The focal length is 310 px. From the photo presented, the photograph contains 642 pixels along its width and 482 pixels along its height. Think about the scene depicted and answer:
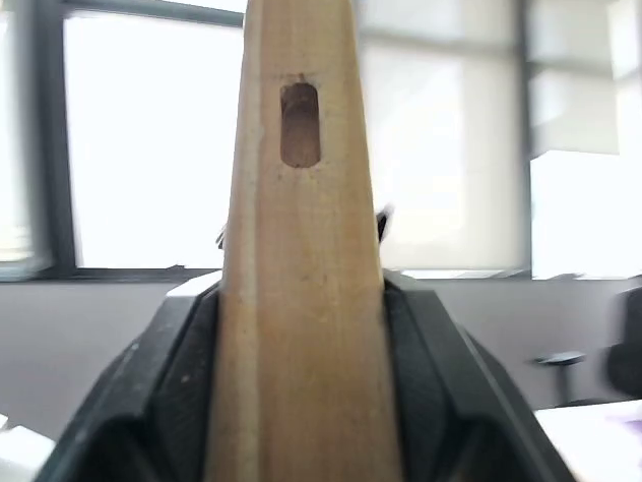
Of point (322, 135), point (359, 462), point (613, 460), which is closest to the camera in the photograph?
point (359, 462)

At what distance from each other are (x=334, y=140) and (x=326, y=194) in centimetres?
1.7

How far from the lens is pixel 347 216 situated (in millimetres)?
81

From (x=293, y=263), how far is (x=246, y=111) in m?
0.047

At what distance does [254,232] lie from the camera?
0.078 meters

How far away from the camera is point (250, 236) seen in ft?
0.255

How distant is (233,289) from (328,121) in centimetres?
5.4

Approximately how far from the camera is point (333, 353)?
6.9cm

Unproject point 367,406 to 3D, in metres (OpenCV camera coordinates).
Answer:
(0.010, 0.036, 0.065)

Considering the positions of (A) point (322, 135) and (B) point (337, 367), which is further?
(A) point (322, 135)

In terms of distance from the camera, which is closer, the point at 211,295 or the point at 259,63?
the point at 211,295

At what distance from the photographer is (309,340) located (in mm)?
70

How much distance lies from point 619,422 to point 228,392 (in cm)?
84.1

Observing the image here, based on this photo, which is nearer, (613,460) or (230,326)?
(230,326)

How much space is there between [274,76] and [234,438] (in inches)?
3.75

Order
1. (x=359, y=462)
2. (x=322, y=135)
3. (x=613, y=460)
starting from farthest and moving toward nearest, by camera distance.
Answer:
(x=613, y=460)
(x=322, y=135)
(x=359, y=462)

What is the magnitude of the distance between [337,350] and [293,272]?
2.1cm

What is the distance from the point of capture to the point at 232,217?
0.266 feet

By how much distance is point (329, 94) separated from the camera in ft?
0.305

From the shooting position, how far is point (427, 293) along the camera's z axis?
7.1cm

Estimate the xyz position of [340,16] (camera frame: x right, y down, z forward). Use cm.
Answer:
(0.6, -7.2, 10.4)

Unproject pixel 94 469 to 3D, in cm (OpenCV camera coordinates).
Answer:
(-3.4, 3.5, 4.4)

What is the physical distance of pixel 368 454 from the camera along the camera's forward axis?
0.203 ft
